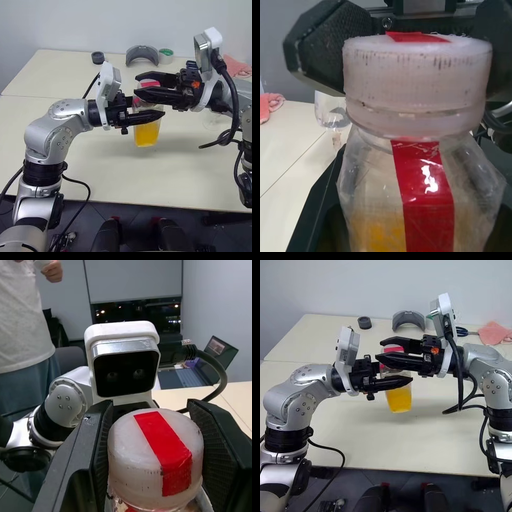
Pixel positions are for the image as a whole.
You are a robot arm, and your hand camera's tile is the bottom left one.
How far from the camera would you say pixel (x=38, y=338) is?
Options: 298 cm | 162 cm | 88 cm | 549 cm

88 cm

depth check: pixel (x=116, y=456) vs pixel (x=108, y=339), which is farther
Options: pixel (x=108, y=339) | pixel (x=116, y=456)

pixel (x=108, y=339)

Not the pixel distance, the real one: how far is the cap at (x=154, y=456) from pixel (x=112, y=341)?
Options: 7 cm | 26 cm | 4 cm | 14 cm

7 cm

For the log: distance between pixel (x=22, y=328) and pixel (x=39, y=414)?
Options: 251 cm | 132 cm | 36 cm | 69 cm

69 cm

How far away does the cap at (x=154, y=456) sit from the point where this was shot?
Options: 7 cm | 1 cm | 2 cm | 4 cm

7 cm

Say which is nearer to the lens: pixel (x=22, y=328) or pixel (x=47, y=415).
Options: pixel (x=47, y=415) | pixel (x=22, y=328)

pixel (x=47, y=415)

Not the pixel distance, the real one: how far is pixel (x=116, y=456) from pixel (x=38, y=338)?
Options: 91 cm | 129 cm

91 cm

